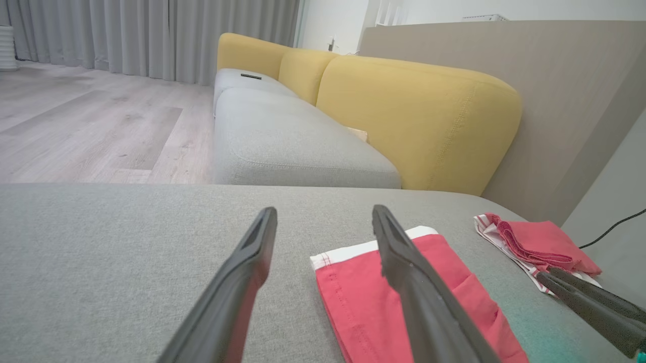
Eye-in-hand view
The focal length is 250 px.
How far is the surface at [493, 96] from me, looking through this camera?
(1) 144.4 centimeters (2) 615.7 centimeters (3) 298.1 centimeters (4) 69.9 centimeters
4
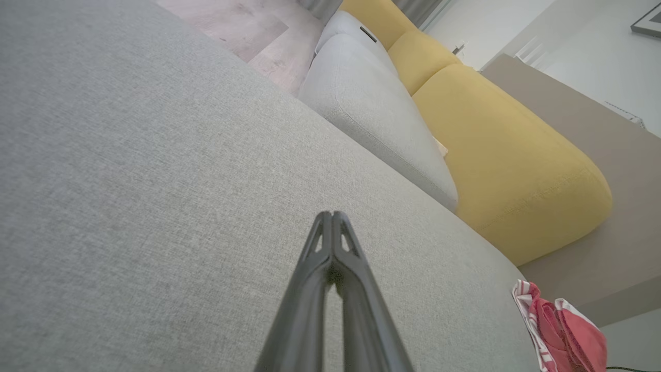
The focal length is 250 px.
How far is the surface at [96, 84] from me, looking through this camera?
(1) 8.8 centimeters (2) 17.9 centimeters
2
